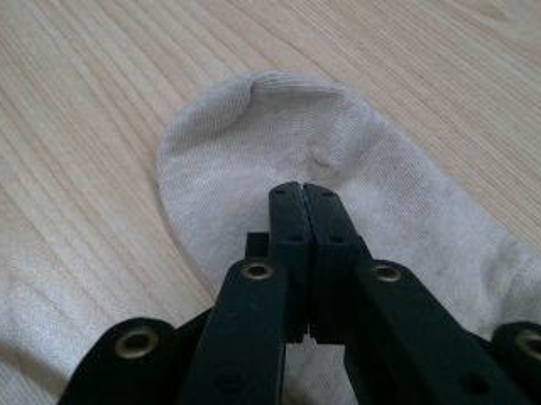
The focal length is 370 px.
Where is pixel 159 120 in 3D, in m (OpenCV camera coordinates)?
(-0.038, -0.028, 0.127)

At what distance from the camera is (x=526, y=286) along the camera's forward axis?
0.350 feet

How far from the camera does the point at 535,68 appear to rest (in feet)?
0.52

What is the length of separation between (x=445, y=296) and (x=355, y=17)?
12.1cm

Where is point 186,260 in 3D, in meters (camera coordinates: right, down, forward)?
(-0.024, 0.017, 0.107)

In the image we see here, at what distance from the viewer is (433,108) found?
0.14m

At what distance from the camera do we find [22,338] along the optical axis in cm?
9.4

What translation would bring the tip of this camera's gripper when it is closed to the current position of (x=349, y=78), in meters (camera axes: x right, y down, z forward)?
(0.022, -0.055, 0.032)

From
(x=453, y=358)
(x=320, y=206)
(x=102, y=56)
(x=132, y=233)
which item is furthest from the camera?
(x=102, y=56)

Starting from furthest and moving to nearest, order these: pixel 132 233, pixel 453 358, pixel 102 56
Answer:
pixel 102 56 → pixel 132 233 → pixel 453 358

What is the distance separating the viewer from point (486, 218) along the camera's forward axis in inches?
4.81

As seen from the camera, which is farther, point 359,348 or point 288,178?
point 288,178

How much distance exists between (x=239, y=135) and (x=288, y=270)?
4.4 centimetres

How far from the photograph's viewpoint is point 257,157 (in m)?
0.10

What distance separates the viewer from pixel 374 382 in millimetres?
64

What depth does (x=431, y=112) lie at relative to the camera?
141mm

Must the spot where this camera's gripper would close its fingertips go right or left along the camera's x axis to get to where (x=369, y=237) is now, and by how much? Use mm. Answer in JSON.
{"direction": "right", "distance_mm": 18}

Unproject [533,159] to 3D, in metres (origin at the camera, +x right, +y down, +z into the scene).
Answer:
(0.098, -0.016, 0.136)

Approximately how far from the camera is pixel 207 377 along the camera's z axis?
1.84 inches

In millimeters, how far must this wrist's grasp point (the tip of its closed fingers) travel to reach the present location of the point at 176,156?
45

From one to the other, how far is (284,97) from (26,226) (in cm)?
8.4

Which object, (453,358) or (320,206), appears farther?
(320,206)

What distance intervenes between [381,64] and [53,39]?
0.13 meters

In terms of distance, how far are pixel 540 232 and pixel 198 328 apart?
0.12 meters

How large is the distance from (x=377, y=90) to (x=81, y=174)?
0.363 feet

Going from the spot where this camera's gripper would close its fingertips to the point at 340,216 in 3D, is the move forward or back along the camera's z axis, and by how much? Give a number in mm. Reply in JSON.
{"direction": "back", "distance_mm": 32}

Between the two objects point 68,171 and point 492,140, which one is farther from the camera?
point 492,140
